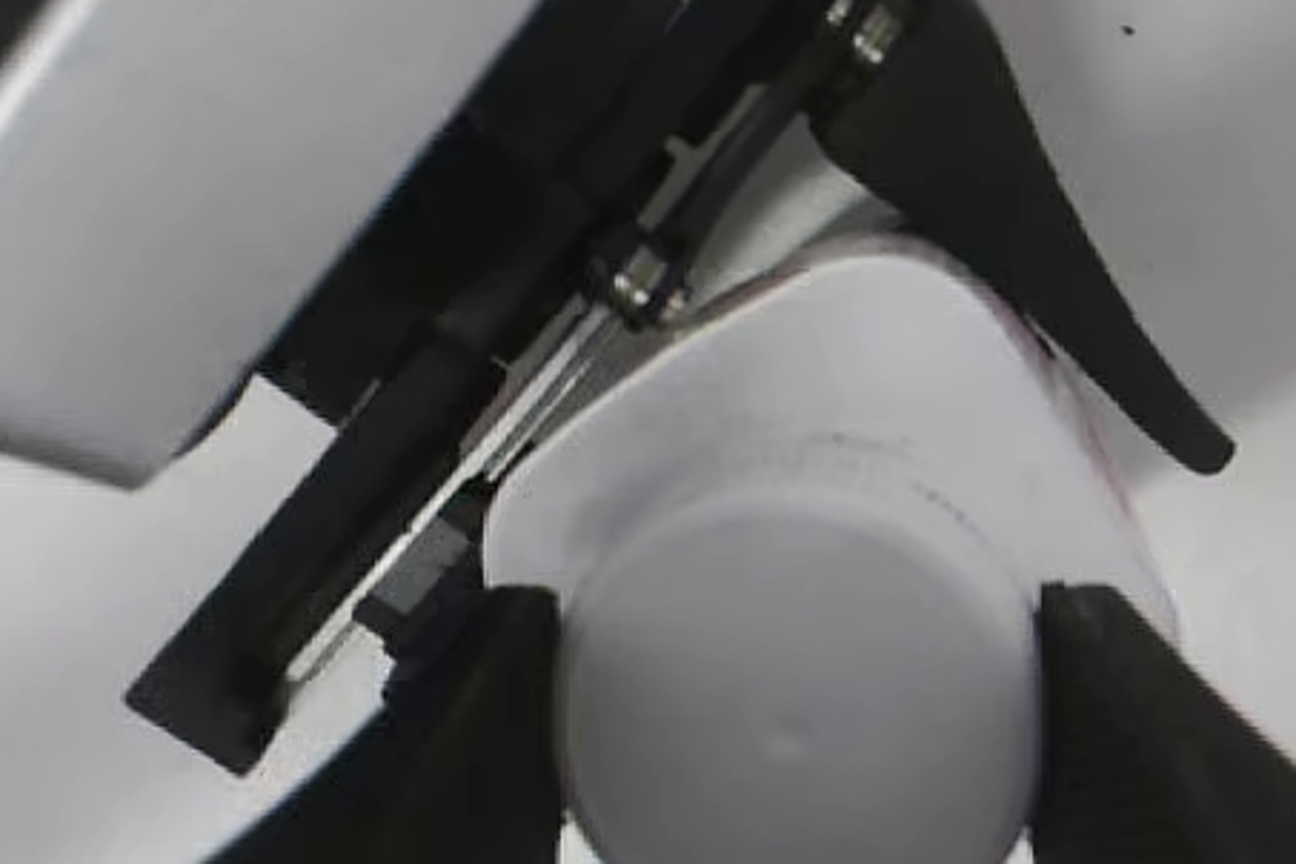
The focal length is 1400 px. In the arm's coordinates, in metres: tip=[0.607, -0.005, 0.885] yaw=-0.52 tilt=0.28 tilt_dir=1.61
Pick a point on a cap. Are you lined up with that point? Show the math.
Cap: at (788, 753)
Spot straight below the gripper: (802, 692)
Offset right in the picture ≈ 0.001 m
Offset up in the picture ≈ 0.002 m
Picture right, in the arm's axes = (cos(yaw), sin(yaw)) = (cos(-0.52), sin(-0.52)) = (0.868, -0.497)
Picture up, in the arm's axes = (-sin(yaw), cos(yaw)) = (0.497, 0.868)
Move = offset right × picture right + offset up × picture up = 0.001 × (0.868, -0.497) + 0.002 × (0.497, 0.868) = (0.002, 0.001) m
Target = tip + move = (0.607, -0.005) + (0.002, 0.001) = (0.609, -0.004) m
Distance to move = √(0.002² + 0.001²) = 0.002 m
Lined up (within 0.02 m)? 0.002 < 0.02, so yes
